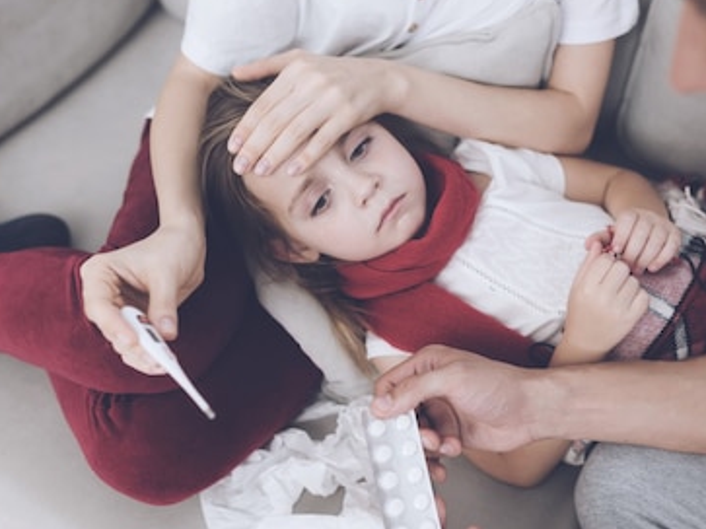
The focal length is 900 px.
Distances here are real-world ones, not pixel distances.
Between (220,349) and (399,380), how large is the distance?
306 millimetres

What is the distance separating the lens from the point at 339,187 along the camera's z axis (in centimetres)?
111

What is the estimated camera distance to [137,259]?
3.43ft

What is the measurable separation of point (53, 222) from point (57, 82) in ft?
0.99

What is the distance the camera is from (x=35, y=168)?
154cm

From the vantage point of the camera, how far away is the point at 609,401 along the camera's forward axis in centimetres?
96

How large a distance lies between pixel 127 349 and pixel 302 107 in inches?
13.0

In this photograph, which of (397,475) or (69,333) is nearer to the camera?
(397,475)

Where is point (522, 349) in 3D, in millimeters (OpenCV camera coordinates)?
(213, 107, 1116)

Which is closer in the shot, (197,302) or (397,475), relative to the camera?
(397,475)

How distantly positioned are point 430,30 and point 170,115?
37cm

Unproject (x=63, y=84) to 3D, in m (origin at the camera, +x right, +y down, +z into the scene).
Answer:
(-0.49, -0.31, 1.60)

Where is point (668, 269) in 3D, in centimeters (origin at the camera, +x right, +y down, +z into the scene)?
(39, 1, 108)

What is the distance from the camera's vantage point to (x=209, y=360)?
1164 millimetres

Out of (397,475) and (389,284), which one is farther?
(389,284)

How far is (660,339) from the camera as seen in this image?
106 centimetres

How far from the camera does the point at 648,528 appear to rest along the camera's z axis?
92cm

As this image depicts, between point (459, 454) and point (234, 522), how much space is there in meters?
0.30

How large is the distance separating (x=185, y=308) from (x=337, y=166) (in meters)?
0.26

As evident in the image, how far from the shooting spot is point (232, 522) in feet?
3.72

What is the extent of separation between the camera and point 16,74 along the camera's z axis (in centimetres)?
152
